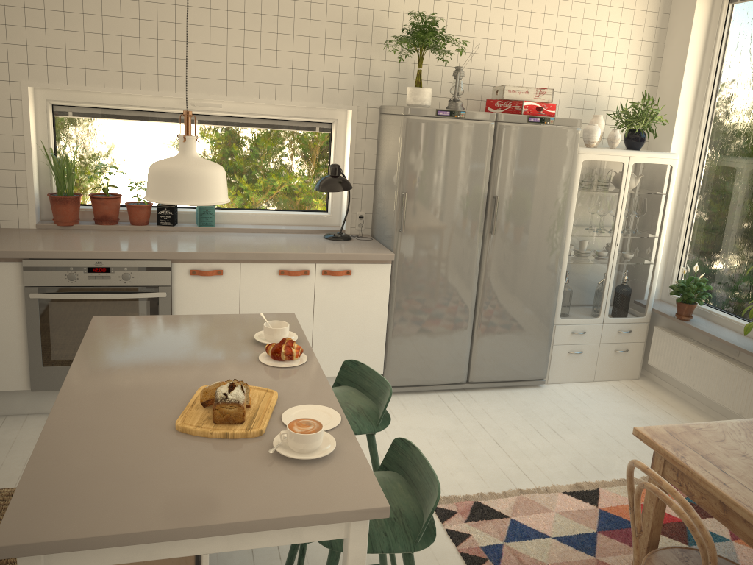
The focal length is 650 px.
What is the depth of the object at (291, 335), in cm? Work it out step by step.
Edges: (253, 337), (298, 338)
Actual size ≈ 16.4 cm
Size in pixels = √((298 − 253)² + (338 − 337)²) = 45 px
Distance from the camera = focal length × actual size ÷ size in pixels = 650 × 16.4 ÷ 45 = 236.9 cm
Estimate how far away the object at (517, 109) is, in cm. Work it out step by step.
Edges: (485, 105), (556, 110)
Actual size ≈ 44.5 cm
Size in pixels = √((556 − 485)² + (110 − 105)²) = 71 px
Distance from the camera = focal length × actual size ÷ size in pixels = 650 × 44.5 ÷ 71 = 407.4 cm
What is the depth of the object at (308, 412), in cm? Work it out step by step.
Edges: (282, 413), (341, 419)
Actual size ≈ 16.5 cm
Size in pixels = √((341 − 282)² + (419 − 413)²) = 59 px
Distance from the camera = focal length × actual size ÷ size in pixels = 650 × 16.5 ÷ 59 = 181.8 cm
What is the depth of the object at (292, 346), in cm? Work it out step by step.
Edges: (280, 340), (299, 356)
Actual size ≈ 8.6 cm
Size in pixels = √((299 − 280)² + (356 − 340)²) = 25 px
Distance from the camera = focal length × actual size ÷ size in pixels = 650 × 8.6 ÷ 25 = 223.6 cm
